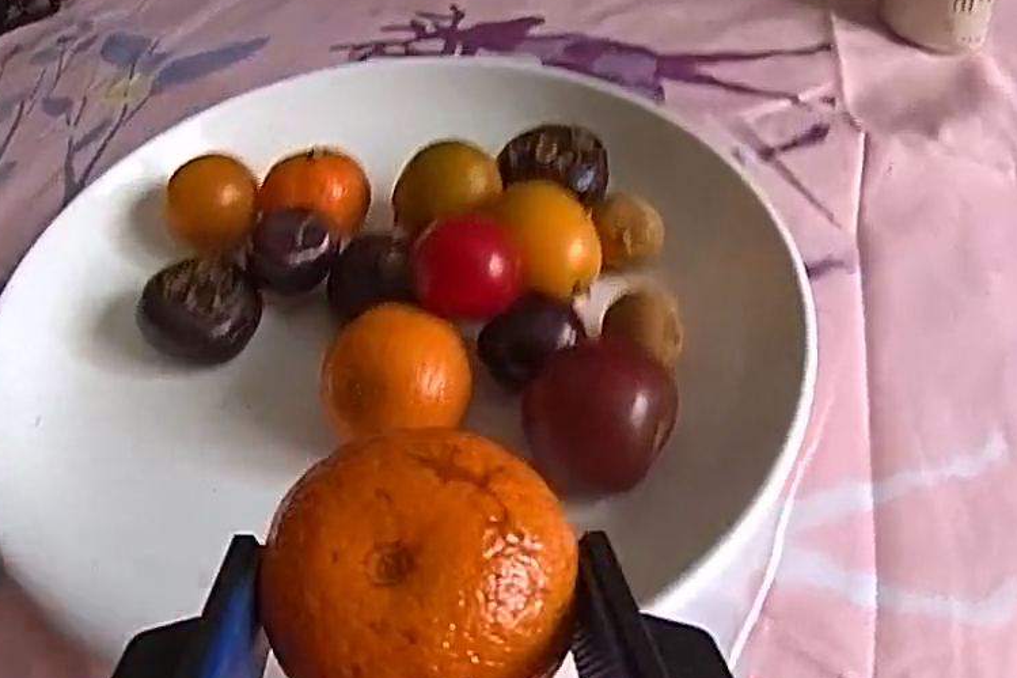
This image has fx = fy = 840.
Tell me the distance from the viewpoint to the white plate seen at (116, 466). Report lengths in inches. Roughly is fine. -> roughly 10 in
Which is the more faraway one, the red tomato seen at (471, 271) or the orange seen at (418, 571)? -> the red tomato
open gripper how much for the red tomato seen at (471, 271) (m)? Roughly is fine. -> roughly 0.03 m
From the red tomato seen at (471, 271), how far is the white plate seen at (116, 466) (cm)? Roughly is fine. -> roughly 12 cm
